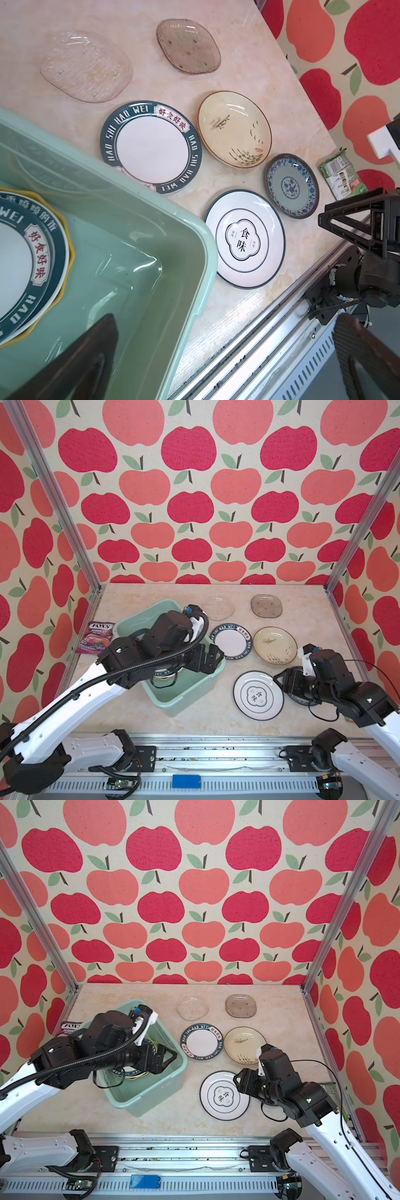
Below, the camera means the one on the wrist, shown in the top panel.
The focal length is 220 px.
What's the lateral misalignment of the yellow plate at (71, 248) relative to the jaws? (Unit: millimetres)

219 millimetres to the left

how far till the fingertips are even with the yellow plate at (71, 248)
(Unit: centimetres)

19.6 centimetres

